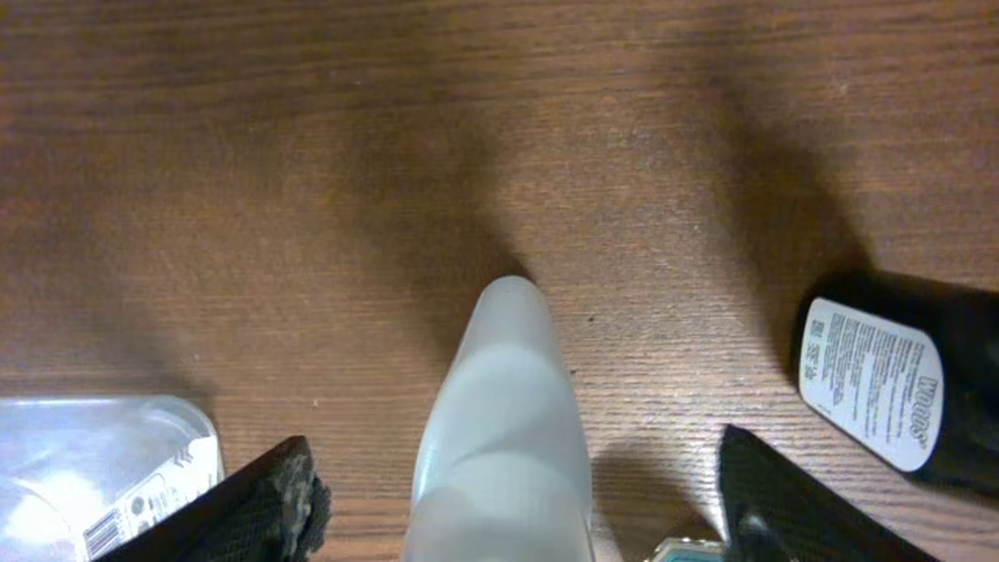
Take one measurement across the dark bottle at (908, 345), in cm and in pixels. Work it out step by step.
Physical span: about 4.9 cm
Opposite edges: (887, 461), (921, 280)
Span in the image = sqrt((921 - 887)^2 + (461 - 280)^2) = 184 px
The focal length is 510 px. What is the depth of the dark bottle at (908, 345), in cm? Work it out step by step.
Distance = focal length * physical span / span in the image = 510 * 4.9 / 184 = 13.6 cm
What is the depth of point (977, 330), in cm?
11.1
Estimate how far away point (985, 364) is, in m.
0.107
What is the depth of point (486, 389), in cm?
10.2
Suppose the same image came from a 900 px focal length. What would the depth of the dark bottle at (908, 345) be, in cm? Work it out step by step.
Distance = focal length * physical span / span in the image = 900 * 4.9 / 184 = 24.0 cm
